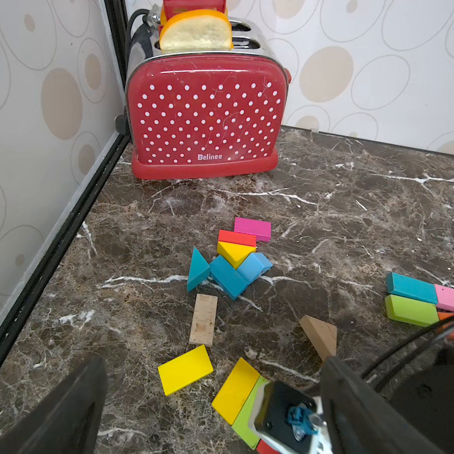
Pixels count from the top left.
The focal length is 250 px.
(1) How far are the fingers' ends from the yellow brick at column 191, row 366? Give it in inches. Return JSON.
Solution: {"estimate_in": 9.2}
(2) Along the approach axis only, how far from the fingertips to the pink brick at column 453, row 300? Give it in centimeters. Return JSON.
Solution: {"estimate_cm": 21.6}
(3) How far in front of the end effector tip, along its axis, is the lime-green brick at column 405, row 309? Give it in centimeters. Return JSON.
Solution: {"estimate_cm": 20.1}
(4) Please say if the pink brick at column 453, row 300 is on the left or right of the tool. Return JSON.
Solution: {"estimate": "right"}
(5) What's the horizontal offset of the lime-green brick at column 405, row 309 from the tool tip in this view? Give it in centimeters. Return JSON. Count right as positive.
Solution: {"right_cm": 27.2}
